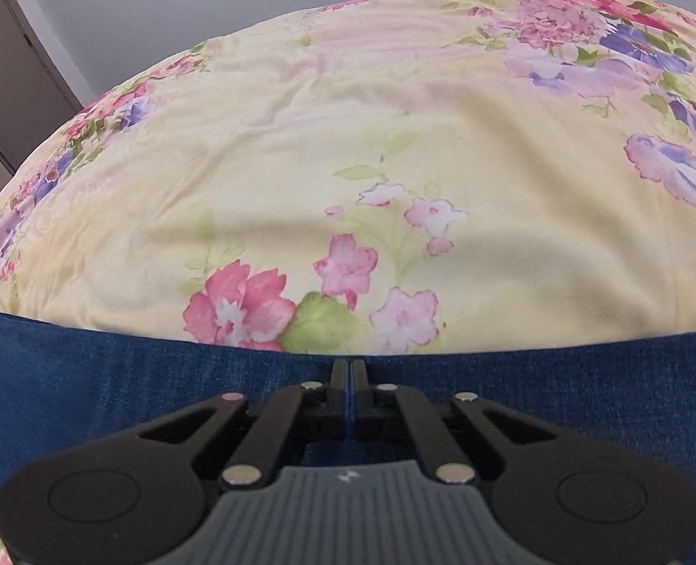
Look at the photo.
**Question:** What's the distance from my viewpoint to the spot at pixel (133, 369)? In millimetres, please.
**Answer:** 165 mm, roughly.

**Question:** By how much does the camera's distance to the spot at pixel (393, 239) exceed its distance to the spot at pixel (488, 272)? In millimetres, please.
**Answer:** Around 23 mm, I think.

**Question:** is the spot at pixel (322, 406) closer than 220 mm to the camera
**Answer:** Yep.

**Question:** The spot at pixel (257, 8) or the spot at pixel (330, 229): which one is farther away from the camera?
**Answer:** It would be the spot at pixel (257, 8).

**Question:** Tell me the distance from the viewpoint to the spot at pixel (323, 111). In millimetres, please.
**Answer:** Looks like 255 mm.

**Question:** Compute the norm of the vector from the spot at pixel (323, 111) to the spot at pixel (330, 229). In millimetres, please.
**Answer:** Estimated: 124 mm.

